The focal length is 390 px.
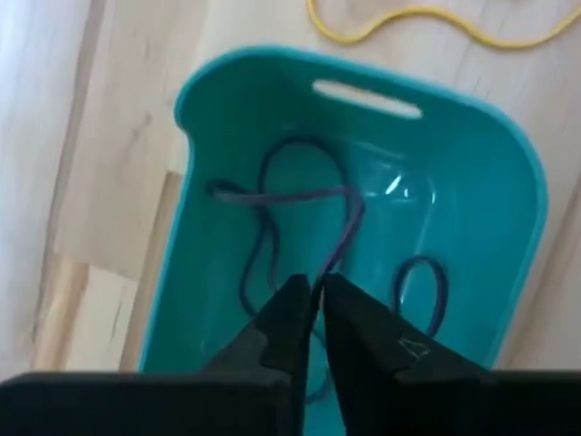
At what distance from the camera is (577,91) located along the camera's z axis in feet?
0.503

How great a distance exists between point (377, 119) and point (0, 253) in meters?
0.182

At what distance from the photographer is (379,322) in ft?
0.248

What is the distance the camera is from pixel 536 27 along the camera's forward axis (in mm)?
152

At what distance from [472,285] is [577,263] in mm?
70

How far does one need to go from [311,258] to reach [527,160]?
0.089 metres

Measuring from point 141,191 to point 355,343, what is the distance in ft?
0.432

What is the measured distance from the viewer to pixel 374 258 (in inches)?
6.46

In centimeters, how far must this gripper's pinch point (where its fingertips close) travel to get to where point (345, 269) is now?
5.8

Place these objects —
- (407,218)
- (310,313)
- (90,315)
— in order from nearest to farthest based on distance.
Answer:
(310,313) → (407,218) → (90,315)

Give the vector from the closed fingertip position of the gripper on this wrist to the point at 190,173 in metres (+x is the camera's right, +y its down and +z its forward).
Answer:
(-0.040, -0.035, 0.019)

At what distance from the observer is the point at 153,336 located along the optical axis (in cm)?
14.1

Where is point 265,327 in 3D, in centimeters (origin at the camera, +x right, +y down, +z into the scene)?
(-0.5, 2.0, 7.2)

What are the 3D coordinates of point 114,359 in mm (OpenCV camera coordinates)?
(-84, 67, 183)

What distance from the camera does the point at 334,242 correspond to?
0.541 ft

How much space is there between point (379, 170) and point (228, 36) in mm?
83

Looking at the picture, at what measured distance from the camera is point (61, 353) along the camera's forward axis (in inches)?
7.29

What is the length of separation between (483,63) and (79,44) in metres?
0.168

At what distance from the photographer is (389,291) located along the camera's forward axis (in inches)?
6.48

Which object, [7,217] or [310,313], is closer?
[310,313]

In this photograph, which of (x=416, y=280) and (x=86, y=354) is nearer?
(x=416, y=280)

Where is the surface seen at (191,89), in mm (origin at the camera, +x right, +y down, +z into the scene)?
(-27, -35, 107)

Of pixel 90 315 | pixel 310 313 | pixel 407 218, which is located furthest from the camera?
pixel 90 315

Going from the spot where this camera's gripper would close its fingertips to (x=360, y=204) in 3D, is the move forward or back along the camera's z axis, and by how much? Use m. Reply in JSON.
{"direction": "forward", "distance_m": 0.053}

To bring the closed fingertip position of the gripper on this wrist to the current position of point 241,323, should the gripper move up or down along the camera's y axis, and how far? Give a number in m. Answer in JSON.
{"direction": "down", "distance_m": 0.026}

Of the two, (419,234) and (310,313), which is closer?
(310,313)

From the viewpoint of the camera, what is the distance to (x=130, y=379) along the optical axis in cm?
3.5
